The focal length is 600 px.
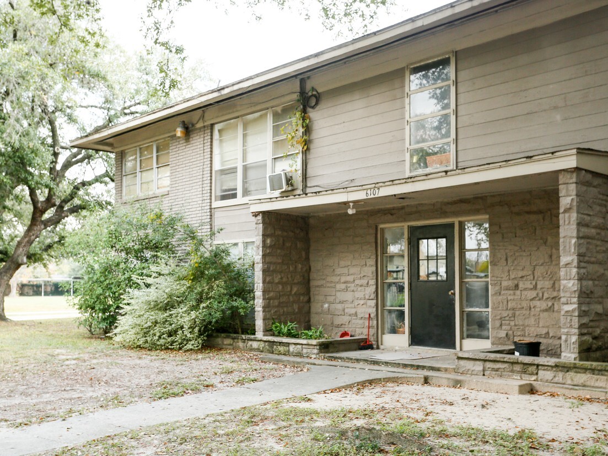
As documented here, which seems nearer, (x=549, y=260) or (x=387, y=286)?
(x=549, y=260)

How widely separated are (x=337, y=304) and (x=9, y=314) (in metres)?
19.8

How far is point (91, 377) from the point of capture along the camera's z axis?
28.0 ft

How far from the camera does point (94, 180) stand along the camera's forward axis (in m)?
21.0

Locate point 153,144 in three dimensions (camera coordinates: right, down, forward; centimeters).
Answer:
(-394, -218, 1577)

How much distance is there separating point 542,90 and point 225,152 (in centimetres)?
743

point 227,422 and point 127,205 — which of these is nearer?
point 227,422

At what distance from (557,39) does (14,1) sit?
16.0 meters

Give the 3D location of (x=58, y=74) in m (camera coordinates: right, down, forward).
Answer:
(-7.24, -4.51, 17.73)

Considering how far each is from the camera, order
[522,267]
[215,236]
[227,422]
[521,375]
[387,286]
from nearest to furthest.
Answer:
[227,422] < [521,375] < [522,267] < [387,286] < [215,236]

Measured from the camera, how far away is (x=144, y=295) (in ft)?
39.2

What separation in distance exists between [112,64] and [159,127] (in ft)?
23.0

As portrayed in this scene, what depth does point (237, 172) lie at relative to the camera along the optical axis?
13459 millimetres

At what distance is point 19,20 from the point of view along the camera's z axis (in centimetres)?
1797

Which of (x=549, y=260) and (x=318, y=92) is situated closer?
(x=549, y=260)

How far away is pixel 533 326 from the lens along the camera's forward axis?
8.63 meters

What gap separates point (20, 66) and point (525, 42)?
14.1 meters

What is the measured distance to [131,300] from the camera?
1201cm

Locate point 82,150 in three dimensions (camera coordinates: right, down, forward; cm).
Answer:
(-776, -272, 2108)

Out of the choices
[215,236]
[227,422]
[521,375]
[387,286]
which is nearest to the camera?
[227,422]

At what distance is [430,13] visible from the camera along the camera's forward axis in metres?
8.98

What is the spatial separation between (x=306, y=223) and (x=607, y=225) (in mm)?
5913
